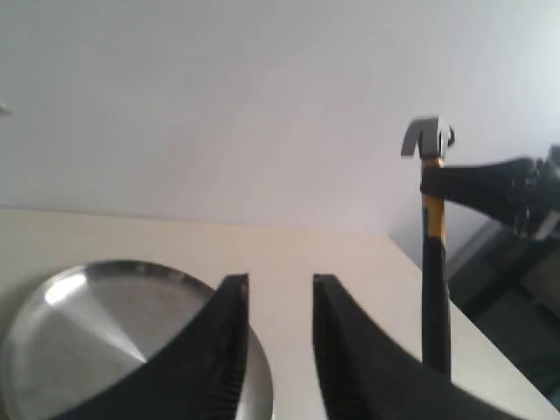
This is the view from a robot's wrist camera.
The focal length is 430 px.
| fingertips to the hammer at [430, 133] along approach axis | 22.9 cm. |
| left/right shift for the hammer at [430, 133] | Right by 11.7 cm. |
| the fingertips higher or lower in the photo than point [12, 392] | Higher. |
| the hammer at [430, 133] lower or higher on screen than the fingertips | Higher. |
